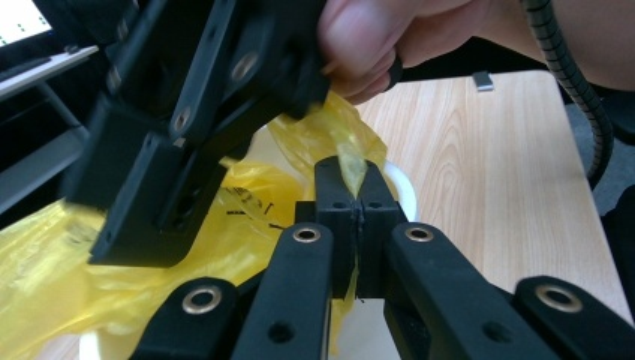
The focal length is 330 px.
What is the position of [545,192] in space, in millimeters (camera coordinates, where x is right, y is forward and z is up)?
(208, 294, -11)

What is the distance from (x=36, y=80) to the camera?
4.566 feet

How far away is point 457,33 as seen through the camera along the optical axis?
0.449 ft

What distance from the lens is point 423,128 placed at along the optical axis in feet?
1.39

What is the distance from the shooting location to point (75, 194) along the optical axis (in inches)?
4.53

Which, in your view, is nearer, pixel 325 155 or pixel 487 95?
pixel 325 155

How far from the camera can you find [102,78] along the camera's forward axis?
1.94 m

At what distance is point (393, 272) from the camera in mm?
77

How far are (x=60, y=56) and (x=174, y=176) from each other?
2.03m

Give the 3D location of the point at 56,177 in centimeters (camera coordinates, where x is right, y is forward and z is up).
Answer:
(-152.4, 187.8, 1.5)

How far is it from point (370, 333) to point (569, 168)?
246 mm

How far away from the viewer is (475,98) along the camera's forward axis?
0.44 m

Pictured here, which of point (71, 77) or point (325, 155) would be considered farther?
point (71, 77)

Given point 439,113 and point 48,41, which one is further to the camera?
point 48,41

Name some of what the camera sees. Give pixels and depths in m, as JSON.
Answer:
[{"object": "yellow bag", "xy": [352, 161], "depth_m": 0.101}]

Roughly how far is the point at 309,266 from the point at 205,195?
6.8cm

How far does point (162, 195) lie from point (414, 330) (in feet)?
0.28

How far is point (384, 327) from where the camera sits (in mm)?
239
